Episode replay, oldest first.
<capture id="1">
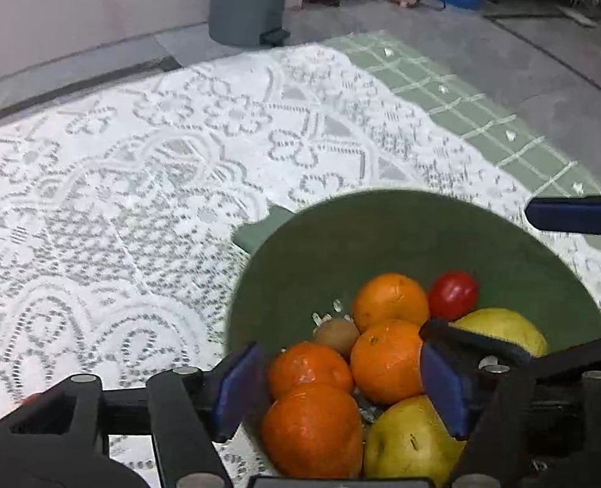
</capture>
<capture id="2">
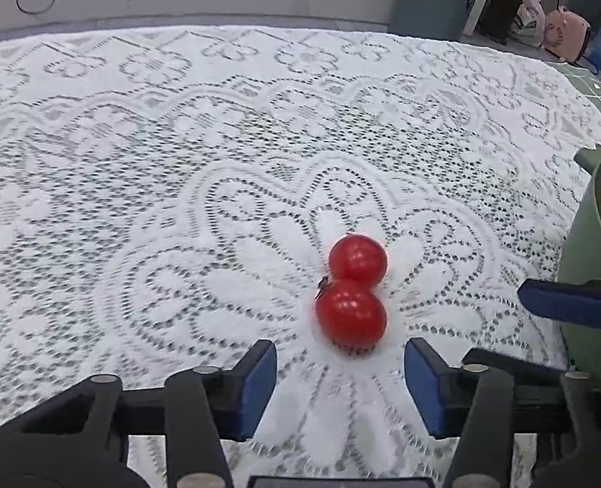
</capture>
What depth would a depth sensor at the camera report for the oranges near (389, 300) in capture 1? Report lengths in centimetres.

25.6

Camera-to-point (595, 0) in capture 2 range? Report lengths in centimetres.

186.8

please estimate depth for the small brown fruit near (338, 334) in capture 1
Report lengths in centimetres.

25.3

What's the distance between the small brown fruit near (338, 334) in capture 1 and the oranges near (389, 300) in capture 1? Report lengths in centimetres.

3.4

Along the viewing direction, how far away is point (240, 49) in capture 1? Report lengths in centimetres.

138.9

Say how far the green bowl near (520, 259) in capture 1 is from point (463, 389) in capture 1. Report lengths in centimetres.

17.5

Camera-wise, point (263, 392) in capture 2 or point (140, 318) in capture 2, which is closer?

point (263, 392) in capture 2

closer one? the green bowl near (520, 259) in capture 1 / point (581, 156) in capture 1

green bowl near (520, 259) in capture 1

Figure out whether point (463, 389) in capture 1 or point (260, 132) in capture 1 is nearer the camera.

point (463, 389) in capture 1

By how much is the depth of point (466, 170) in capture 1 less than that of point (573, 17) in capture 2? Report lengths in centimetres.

124.4

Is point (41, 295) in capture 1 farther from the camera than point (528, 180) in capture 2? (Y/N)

N.

